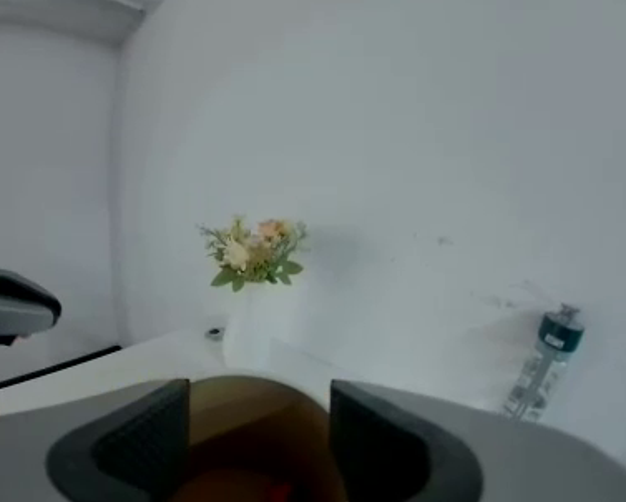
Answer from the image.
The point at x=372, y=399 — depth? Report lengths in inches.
~3.2 in

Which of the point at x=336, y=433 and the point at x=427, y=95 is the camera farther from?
the point at x=427, y=95

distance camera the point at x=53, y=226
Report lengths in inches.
~33.7 in

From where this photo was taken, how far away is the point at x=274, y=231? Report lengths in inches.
~16.7 in

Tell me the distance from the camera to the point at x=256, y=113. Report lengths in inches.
~22.4 in

